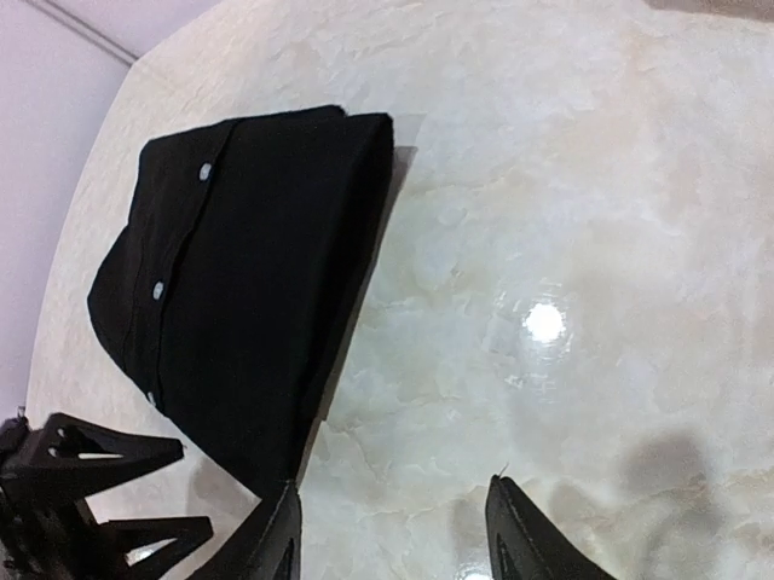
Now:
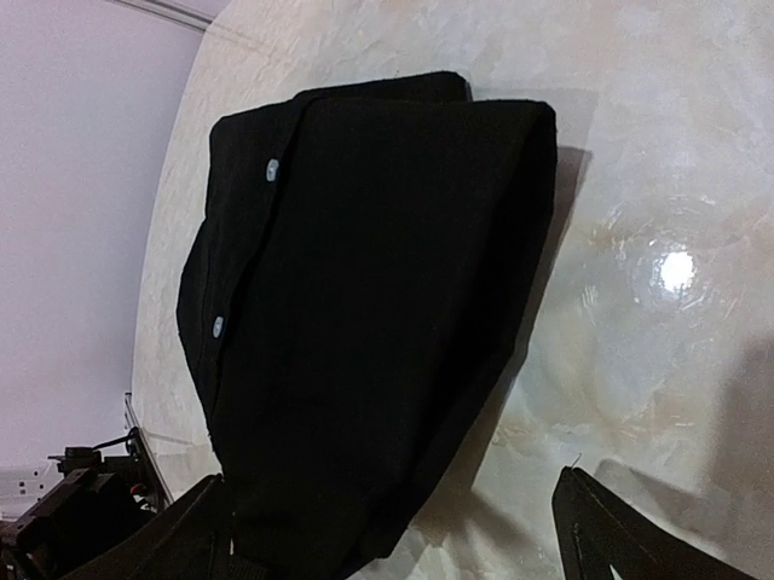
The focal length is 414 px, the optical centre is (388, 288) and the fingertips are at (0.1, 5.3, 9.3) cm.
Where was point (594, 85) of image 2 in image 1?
[422, 110]
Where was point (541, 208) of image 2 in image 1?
[384, 174]
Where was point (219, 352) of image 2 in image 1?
[162, 307]
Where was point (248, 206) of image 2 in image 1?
[184, 197]
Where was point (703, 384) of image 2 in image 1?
[480, 260]
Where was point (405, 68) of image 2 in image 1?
[305, 103]
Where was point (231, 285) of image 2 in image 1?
[172, 254]
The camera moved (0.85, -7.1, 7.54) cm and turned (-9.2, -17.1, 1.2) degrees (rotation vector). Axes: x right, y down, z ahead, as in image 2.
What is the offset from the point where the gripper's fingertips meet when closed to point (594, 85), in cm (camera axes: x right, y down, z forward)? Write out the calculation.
Match in image 1: (422, 110)
Lens distortion: too large to triangulate
Depth by eye ~ 12.2 cm
Right of the camera ~ 7.3 cm
Down from the camera ~ -7.2 cm
Offset = (right, down, depth) - fingertips = (7.3, -7.2, 12.2) - (0.1, 5.3, 9.3) = (7.2, -12.5, 2.9) cm
Is that point where the fingertips would close? no
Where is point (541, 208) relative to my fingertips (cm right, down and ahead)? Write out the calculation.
Match in image 1: (384, 174)
Lens distortion: small
Without the rotation = (384, 174) rotated by (9.2, 17.1, -1.2) degrees = (512, 90)
Disparity in y = 90 - 208 = -118 px
Pixels from centre = 90 - 288 = -198 px
Depth = (focal length * move down - pixels from centre * move ahead) / disparity = (414 * (-7.1) - (-198) * 7.54) / (-118) = (-2939.4 - (-1492.92)) / (-118) = -1446.48 / (-118) = 12.3 cm
Right of the camera ~ 4.8 cm
Down from the camera ~ -2.5 cm
Offset = (right, down, depth) - fingertips = (4.8, -2.5, 12.3) - (0.1, 5.3, 9.3) = (4.7, -7.8, 3.0) cm
Is that point where the fingertips would close? no
